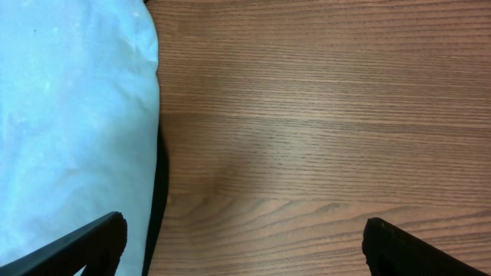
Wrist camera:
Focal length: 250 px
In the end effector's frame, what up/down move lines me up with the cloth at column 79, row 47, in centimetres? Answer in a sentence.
It's 4.7cm up.

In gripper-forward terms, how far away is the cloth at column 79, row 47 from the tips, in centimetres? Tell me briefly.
Looks like 17.6cm.

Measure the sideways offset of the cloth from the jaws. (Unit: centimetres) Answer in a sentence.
My estimate is 15.7cm left.

